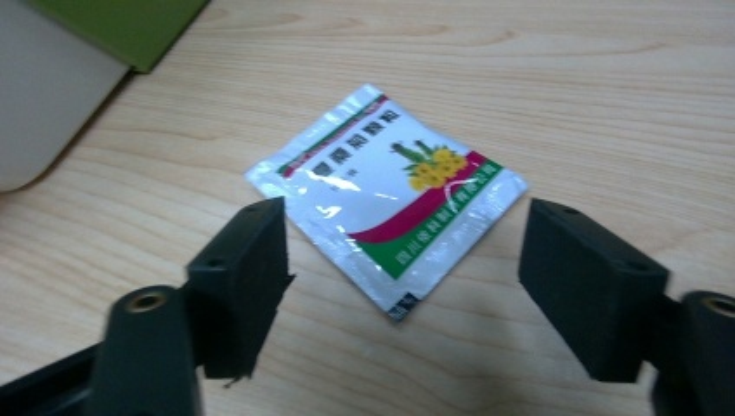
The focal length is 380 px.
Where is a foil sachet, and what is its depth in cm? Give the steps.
Location: (387, 195)
Edges: (321, 250), (436, 131)
Size in pixels = sqrt((436 - 321)**2 + (250 - 131)**2) = 165 px
Physical size ~ 6.4 cm
Distance from the camera = focal length * physical size / size in pixels = 380 * 6.4 / 165 = 14.7 cm
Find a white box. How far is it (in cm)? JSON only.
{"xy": [42, 104], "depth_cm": 16.2}
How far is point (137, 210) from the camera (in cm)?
15.5
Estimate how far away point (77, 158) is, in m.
0.176
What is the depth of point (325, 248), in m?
0.131
